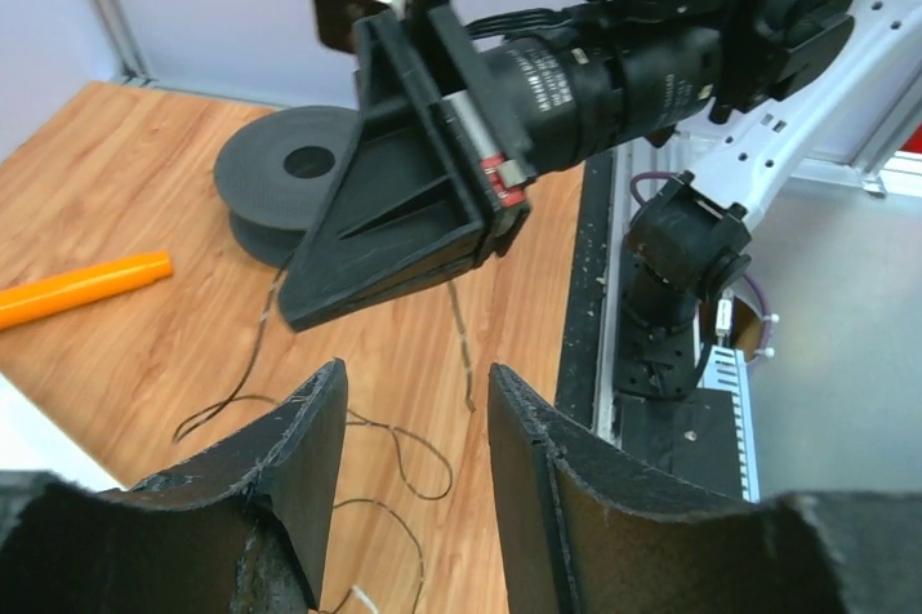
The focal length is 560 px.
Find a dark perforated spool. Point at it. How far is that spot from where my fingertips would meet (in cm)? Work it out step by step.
Where the fingertips would meet: pixel (416, 375), depth ≈ 14.9 cm
Dark perforated spool: pixel (276, 163), depth ≈ 58.5 cm
Ahead = object depth − fingertip depth = 58.5 − 14.9 = 43.6 cm
Right of the fingertips ≈ -15.1 cm
Down from the fingertips ≈ -17.1 cm
Straight-line distance = √(ahead² + right² + down²) = √(43.6² + (-15.1)² + (-17.1)²) = 49.2 cm
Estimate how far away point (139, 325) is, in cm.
54.0
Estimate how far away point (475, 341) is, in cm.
53.3
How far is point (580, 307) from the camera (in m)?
0.565
